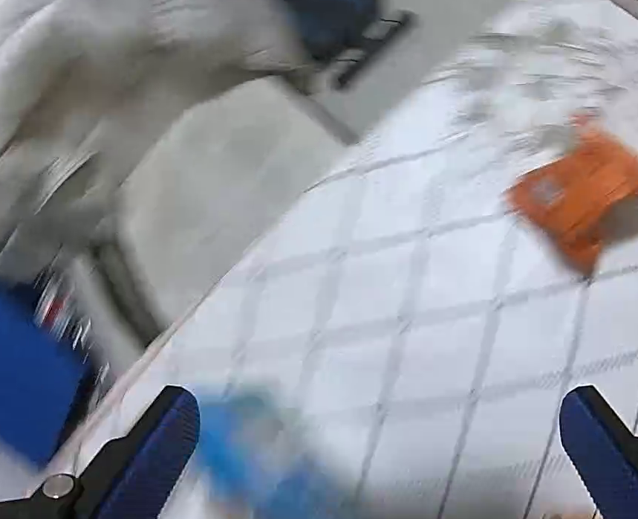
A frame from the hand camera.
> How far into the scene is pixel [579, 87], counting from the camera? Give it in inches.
Looks like 10.8 in.
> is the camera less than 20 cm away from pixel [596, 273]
No
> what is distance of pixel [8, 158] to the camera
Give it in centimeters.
It's roughly 59.8 cm from the lens.
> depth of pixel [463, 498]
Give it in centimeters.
25.5 cm or so.
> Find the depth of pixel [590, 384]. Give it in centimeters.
24.0 cm from the camera.
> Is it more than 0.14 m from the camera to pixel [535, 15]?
Yes
